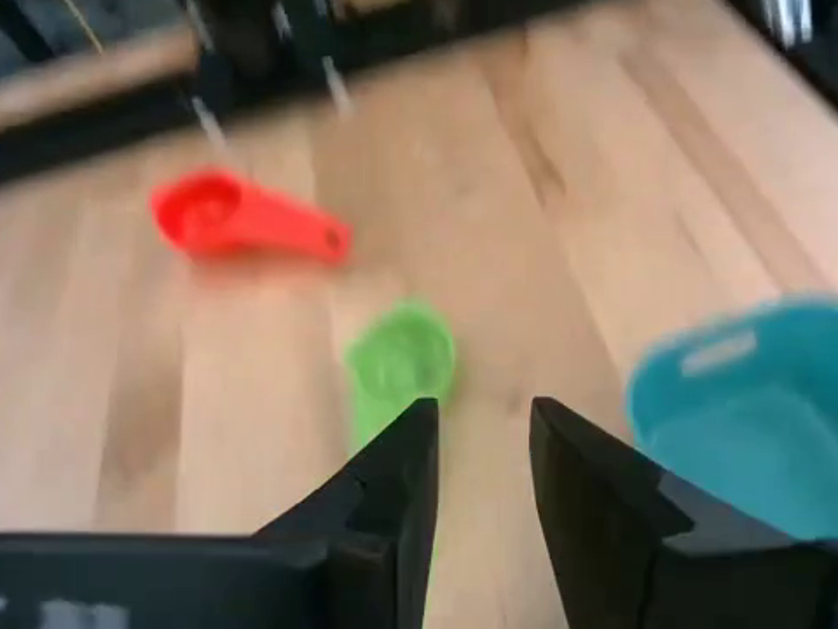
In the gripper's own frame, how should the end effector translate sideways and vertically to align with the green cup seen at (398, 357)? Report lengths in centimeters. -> Left 2.6 cm, down 6.2 cm
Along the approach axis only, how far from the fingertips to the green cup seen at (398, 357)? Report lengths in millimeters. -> 172 mm
